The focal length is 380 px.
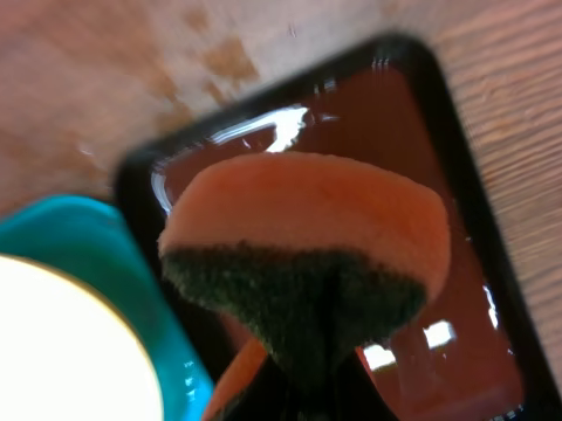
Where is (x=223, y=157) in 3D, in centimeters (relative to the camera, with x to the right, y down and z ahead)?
(-3.6, -3.4, 24.2)

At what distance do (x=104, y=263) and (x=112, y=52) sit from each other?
0.14 meters

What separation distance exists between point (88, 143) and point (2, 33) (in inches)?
3.22

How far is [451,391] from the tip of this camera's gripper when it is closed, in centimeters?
21.5

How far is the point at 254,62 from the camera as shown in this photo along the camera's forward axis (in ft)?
0.76

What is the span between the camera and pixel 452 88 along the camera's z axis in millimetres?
222

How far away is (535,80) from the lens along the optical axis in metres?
0.22

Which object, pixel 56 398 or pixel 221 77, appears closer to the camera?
pixel 221 77

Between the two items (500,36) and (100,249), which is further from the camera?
(100,249)

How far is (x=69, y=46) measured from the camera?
0.24m

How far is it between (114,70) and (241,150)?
0.306 feet

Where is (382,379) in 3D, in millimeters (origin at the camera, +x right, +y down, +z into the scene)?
(71, 117, 258)

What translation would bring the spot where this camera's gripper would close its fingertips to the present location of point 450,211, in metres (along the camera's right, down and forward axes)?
(0.100, -0.034, 0.138)

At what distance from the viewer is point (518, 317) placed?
0.24m

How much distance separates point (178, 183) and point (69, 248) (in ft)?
0.29

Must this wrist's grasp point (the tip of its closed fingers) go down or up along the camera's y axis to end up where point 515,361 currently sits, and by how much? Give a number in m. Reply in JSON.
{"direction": "down", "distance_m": 0.069}

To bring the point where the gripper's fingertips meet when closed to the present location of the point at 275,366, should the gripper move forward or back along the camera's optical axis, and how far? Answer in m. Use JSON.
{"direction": "back", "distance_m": 0.024}

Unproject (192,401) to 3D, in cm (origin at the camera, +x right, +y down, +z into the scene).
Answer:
(-6.2, 13.6, 27.5)

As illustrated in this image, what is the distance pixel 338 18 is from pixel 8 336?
0.962ft

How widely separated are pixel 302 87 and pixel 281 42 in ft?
0.10

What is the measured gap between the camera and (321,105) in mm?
231

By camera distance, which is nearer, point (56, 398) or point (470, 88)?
point (470, 88)

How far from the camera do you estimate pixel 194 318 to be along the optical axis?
0.862 feet

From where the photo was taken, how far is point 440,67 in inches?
8.67

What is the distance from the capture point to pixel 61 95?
24.9cm
